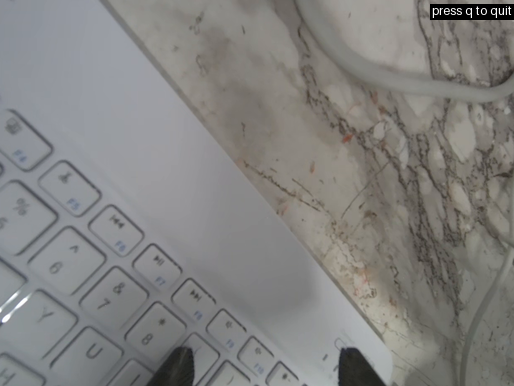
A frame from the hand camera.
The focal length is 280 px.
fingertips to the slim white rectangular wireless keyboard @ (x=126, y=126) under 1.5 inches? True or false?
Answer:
false
